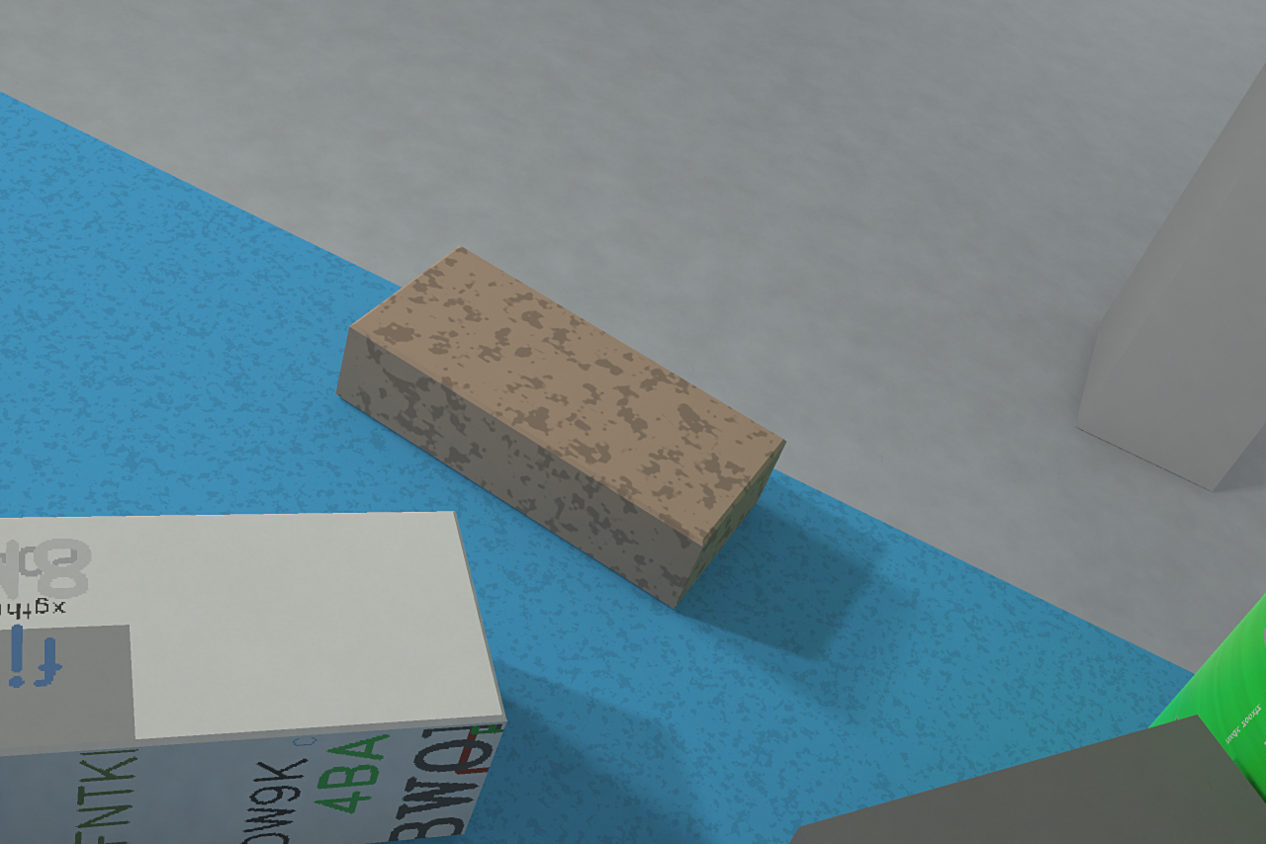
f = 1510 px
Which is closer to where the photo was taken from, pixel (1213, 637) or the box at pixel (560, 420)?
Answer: the box at pixel (560, 420)
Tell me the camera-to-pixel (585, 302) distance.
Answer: approx. 179cm
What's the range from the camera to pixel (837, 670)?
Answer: approx. 32cm
